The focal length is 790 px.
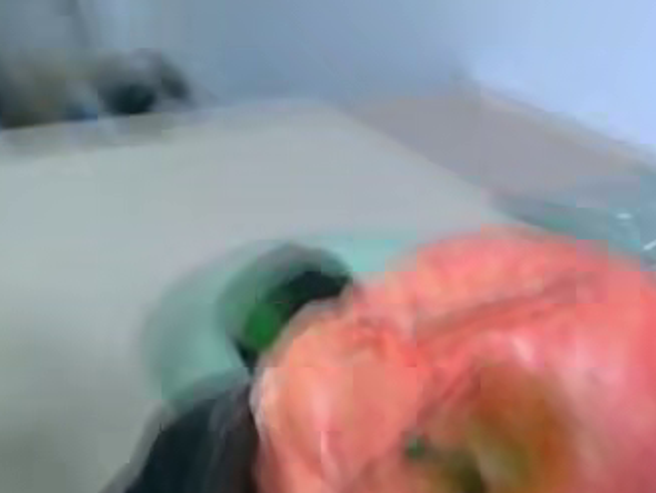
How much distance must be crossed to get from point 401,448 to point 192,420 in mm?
21

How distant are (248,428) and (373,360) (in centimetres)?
1.4

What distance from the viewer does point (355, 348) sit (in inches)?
3.06

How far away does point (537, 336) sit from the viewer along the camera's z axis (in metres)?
0.072

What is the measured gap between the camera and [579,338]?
71mm

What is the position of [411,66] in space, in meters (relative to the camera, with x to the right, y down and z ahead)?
(0.092, -0.192, 0.866)

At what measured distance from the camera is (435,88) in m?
0.846

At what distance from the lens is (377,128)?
772mm

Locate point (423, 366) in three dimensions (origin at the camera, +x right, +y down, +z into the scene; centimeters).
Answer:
(0.9, 1.1, 7.4)

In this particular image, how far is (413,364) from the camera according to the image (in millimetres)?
75

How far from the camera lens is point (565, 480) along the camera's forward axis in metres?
0.066

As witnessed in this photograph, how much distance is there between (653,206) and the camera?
523 millimetres

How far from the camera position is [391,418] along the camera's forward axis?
7.2 cm

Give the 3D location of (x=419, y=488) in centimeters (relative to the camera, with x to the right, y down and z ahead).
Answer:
(0.8, 2.2, 6.9)
